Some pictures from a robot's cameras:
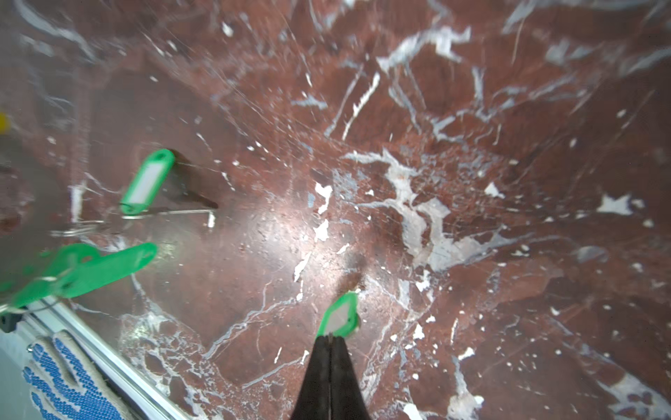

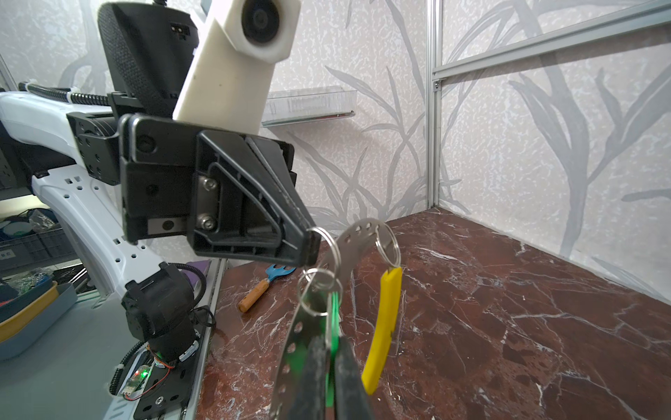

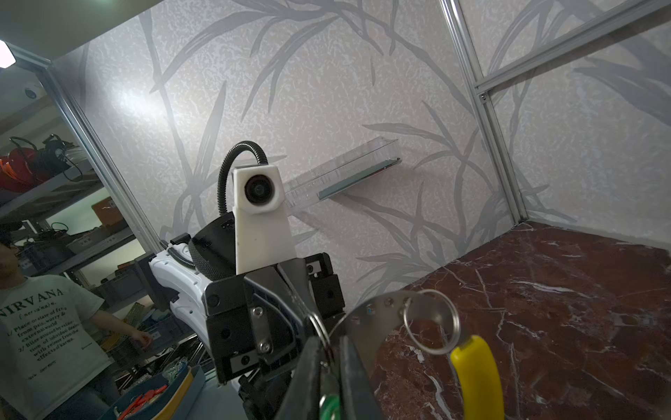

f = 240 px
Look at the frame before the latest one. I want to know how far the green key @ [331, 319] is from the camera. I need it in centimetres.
8.6 centimetres.

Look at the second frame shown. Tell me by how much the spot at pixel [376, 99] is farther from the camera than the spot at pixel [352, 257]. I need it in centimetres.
61.5 centimetres.

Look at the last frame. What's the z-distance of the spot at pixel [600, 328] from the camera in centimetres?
36.3 centimetres.

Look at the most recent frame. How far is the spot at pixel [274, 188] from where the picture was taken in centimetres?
17.8 centimetres.

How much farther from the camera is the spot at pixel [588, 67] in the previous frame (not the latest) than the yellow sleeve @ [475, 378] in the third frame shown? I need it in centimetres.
32.4 centimetres.

